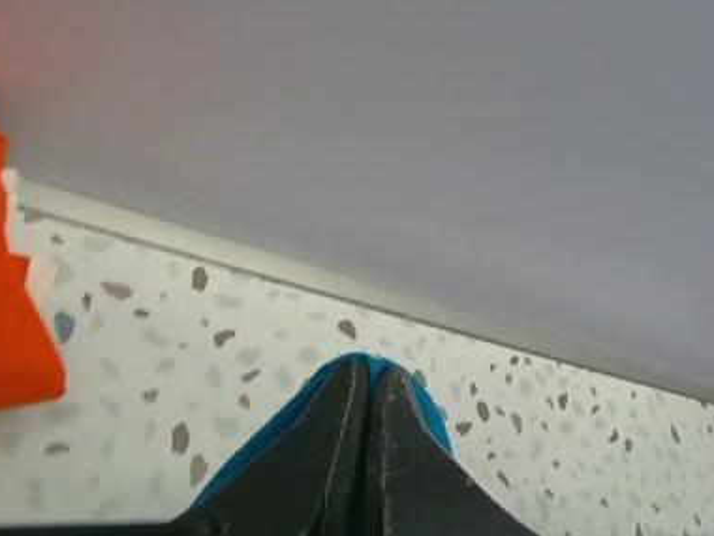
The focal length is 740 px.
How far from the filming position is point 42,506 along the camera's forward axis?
1.403 ft

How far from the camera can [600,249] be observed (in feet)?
2.03

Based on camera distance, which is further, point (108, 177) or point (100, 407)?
point (108, 177)

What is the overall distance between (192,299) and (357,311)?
144 millimetres

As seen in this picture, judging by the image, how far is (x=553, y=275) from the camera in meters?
0.66

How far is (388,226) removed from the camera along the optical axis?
0.59m

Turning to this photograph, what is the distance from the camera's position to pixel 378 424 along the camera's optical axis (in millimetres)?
109

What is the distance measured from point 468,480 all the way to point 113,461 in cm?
41.5

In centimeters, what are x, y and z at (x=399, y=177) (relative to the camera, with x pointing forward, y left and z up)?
(53.3, -3.2, 6.6)

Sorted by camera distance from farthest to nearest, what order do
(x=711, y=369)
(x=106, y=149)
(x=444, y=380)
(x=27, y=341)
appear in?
(x=711, y=369)
(x=444, y=380)
(x=106, y=149)
(x=27, y=341)

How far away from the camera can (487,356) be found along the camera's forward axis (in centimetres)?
67.6

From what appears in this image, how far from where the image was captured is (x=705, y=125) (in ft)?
1.58

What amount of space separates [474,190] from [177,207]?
222 millimetres

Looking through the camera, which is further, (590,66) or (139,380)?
(139,380)

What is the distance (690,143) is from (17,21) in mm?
435

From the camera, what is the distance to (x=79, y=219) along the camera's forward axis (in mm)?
525

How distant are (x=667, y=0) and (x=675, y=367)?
0.55m

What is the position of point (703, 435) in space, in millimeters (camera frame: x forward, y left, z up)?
(818, -401, -194)

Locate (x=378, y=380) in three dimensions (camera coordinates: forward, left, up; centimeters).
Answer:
(13.1, -0.4, -2.0)

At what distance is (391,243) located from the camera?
2.000 ft

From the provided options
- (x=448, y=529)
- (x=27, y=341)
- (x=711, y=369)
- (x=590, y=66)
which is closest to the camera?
(x=448, y=529)

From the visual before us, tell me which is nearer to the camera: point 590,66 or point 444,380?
point 590,66

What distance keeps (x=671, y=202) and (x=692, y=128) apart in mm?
88
